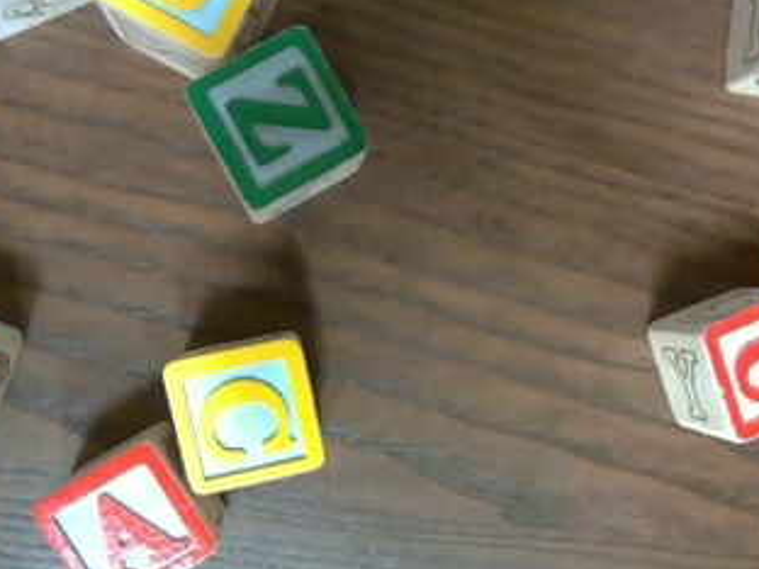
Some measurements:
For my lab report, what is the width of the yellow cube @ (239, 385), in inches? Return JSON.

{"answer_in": 1.2}

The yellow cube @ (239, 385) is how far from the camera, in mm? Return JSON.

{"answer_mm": 170}

